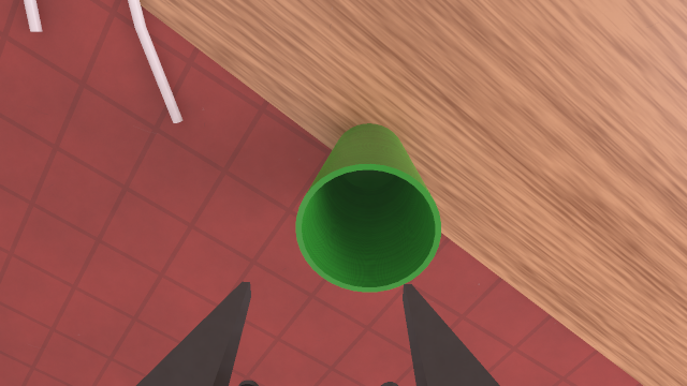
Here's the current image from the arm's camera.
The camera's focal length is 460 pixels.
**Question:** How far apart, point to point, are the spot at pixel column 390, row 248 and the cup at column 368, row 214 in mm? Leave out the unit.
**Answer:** 42

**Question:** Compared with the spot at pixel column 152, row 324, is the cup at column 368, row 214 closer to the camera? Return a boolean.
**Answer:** true

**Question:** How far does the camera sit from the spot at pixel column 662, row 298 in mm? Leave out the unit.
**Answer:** 361

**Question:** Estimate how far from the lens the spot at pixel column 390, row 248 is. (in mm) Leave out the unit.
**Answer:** 266

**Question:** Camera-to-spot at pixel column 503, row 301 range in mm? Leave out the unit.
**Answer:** 372

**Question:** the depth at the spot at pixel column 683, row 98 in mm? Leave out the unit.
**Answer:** 299

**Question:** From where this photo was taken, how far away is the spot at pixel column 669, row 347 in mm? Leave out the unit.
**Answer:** 380

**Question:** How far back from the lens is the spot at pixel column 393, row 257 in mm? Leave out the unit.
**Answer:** 257

